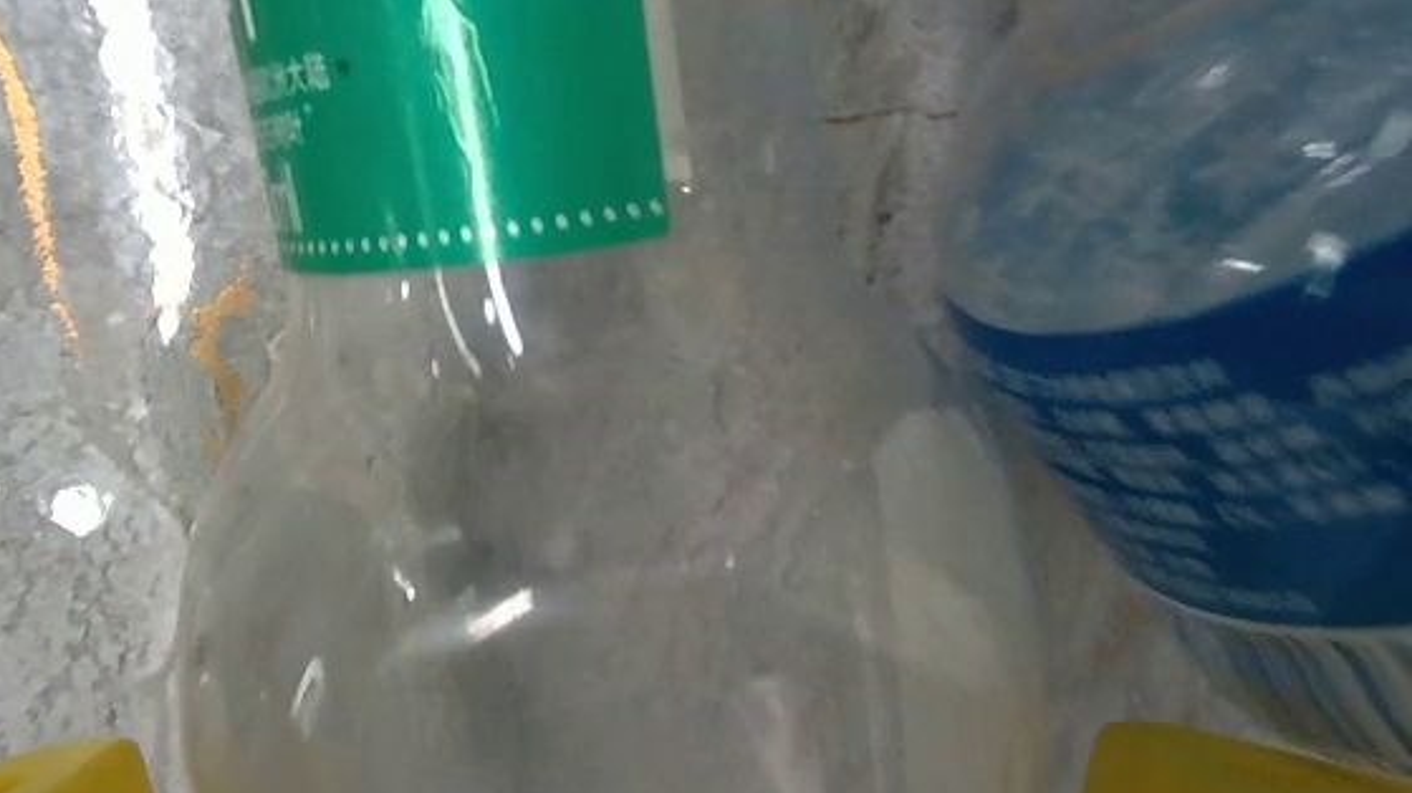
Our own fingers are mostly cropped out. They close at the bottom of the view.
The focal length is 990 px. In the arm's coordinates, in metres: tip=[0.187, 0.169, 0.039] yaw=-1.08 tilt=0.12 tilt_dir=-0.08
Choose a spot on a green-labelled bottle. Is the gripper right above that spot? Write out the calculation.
Green-labelled bottle: at (554, 551)
Spot straight below the gripper: (599, 611)
Error right in the picture ≈ -0.006 m
Error up in the picture ≈ 0.009 m
Picture right, in the arm's axes = (cos(yaw), sin(yaw)) = (cos(-1.08), sin(-1.08)) = (0.471, -0.882)
Picture up, in the arm's axes = (-sin(yaw), cos(yaw)) = (0.882, 0.471)
Move = error right × picture right + error up × picture up = -0.006 × (0.471, -0.882) + 0.009 × (0.882, 0.471) = (0.005, 0.010) m
New position = tip + move = (0.187, 0.169) + (0.005, 0.010) = (0.192, 0.179) m
Length of the move = √(0.005² + 0.010²) = 0.011 m
Lined up (within 0.02 m)? 0.011 < 0.02, so yes
